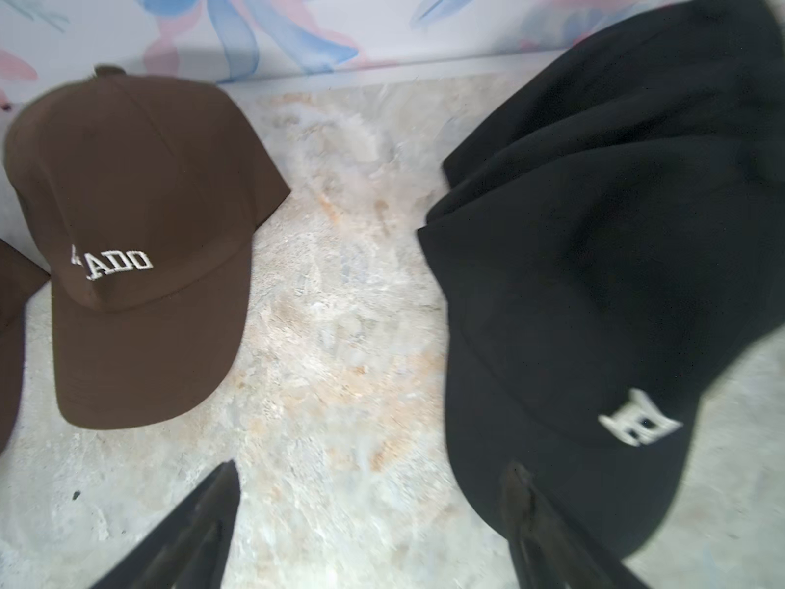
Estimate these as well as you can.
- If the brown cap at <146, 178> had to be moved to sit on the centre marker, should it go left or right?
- Right.
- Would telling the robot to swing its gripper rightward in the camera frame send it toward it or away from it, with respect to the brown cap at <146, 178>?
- Away from it.
